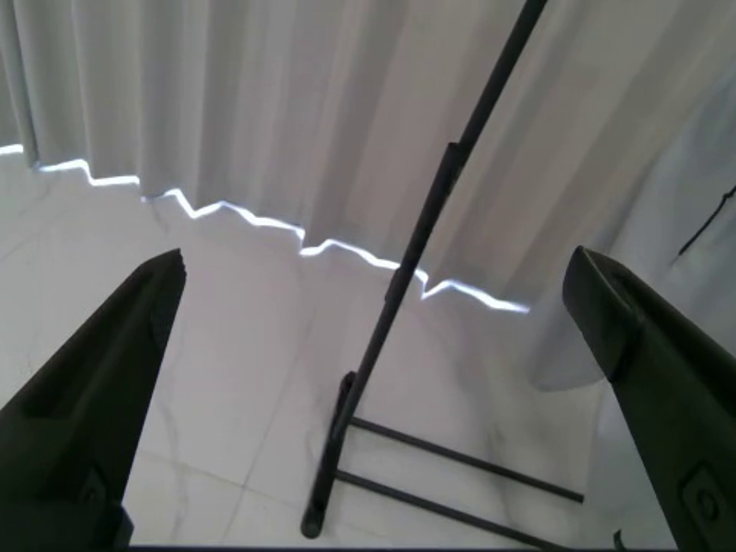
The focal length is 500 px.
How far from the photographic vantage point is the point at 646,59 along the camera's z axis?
3.933 feet

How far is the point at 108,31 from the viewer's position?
132.2 centimetres

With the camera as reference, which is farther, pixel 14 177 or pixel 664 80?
pixel 14 177

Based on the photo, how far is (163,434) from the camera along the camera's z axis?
1.041 m

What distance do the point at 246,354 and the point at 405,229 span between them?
2.170 feet

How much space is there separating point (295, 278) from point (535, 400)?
791 mm

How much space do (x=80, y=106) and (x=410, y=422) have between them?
4.453 feet

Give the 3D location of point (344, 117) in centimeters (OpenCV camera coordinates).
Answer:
(-6.7, -44.2, 138.6)

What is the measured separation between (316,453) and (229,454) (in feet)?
0.644

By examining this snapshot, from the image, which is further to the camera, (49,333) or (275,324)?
(275,324)

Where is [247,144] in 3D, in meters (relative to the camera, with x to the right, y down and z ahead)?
(-0.382, -0.415, 1.555)

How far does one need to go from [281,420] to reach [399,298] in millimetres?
521

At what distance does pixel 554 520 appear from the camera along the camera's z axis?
1.167m

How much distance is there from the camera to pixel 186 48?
1343 mm

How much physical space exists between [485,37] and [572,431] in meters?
1.059

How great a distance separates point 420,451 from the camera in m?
1.201

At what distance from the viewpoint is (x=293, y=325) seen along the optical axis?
4.572ft

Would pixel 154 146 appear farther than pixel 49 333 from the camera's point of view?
Yes

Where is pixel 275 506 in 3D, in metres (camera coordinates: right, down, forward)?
(-0.190, 0.474, 1.002)

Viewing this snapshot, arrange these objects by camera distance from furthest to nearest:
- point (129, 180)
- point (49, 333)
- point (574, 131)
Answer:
point (129, 180) > point (574, 131) > point (49, 333)

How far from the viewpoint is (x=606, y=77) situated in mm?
1241

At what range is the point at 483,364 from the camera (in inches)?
58.87

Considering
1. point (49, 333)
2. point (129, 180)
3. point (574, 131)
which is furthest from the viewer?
point (129, 180)
